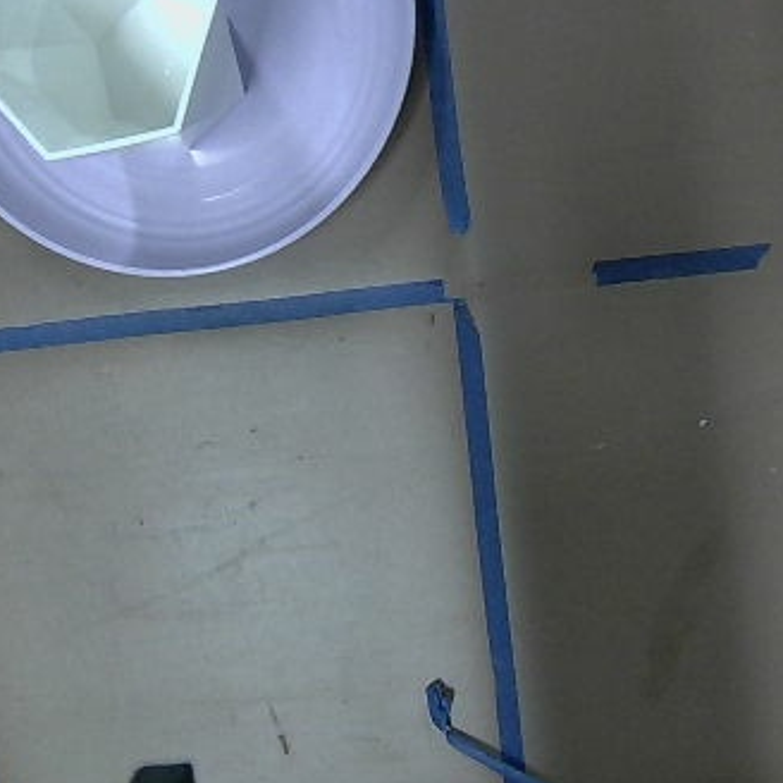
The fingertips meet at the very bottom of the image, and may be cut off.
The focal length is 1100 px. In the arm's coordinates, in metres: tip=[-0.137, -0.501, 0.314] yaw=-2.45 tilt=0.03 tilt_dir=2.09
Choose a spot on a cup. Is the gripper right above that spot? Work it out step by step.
Cup: at (89, 25)
Going straight down, the gripper lands at: (488, 409)
Gap right in the image ~ -0.156 m
Gap up in the image ~ 0.158 m
Image right, in the arm's axes = (cos(yaw), sin(yaw)) = (cos(-2.45), sin(-2.45)) = (-0.770, -0.638)
Image up, in the arm's axes = (-sin(yaw), cos(yaw)) = (0.638, -0.770)
Move = gap right * image right + gap up * image up = -0.156 * (-0.770, -0.638) + 0.158 * (0.638, -0.770) = (0.221, -0.022) m
Target = tip + move = (-0.137, -0.501) + (0.221, -0.022) = (0.084, -0.523) m
Distance to move = sqrt(0.221**2 + (-0.022)**2) = 0.222 m
Lined up (within 0.02 m)? 0.222 >= 0.02, so no
